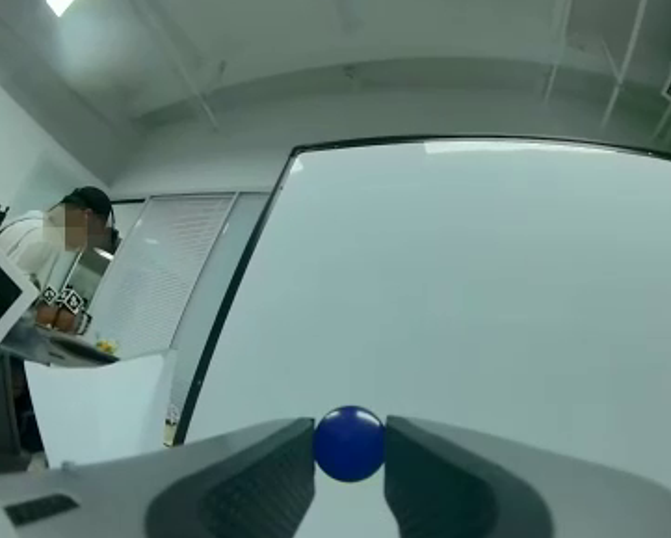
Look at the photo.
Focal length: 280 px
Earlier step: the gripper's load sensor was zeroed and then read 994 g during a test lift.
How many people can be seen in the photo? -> One person
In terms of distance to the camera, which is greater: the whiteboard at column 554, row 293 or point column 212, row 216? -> Point column 212, row 216
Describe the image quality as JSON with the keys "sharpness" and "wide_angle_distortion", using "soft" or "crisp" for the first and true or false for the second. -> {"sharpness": "soft", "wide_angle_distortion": true}
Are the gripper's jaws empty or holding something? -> Holding something
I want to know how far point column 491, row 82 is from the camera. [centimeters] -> 165.5 cm
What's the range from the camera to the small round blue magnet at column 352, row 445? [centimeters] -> 9.9 cm
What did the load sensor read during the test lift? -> The load sensor read 994 g during the test lift.
